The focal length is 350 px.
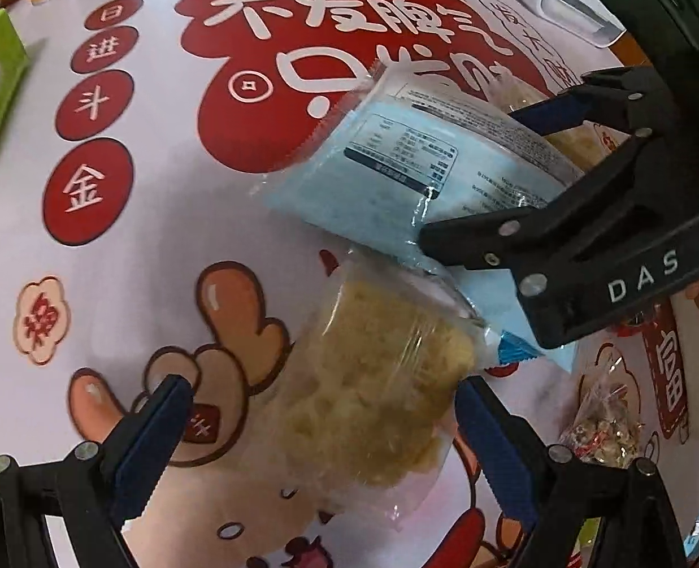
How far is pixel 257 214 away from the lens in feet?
0.481

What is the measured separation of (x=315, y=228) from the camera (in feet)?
0.496

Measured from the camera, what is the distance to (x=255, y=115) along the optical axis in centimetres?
16.4

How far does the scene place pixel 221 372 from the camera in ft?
0.405

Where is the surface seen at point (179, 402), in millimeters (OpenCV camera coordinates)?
(-53, 38, 96)

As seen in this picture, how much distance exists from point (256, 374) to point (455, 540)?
12.0cm

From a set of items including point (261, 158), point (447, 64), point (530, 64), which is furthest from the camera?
point (530, 64)

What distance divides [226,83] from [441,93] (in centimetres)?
12.0

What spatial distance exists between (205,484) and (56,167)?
0.173 metres

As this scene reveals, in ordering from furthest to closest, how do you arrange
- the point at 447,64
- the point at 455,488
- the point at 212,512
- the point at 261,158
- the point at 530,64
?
the point at 530,64 > the point at 447,64 > the point at 261,158 > the point at 455,488 > the point at 212,512

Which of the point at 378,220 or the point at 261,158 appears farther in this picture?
the point at 261,158

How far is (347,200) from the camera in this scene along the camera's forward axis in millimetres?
134

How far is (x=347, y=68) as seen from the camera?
0.632 ft

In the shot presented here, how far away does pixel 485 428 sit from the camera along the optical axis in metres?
0.091

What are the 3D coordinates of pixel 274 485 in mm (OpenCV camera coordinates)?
(-27, 77, 115)

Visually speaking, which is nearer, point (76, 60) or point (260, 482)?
point (260, 482)

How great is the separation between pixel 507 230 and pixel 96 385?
0.158 metres

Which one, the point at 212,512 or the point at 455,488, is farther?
the point at 455,488

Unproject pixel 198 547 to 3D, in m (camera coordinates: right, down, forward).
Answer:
(-0.057, 0.105, 0.098)

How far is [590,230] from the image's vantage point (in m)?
0.072

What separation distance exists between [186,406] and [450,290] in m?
0.104

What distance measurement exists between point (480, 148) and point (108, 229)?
172mm

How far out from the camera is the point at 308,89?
0.585 ft
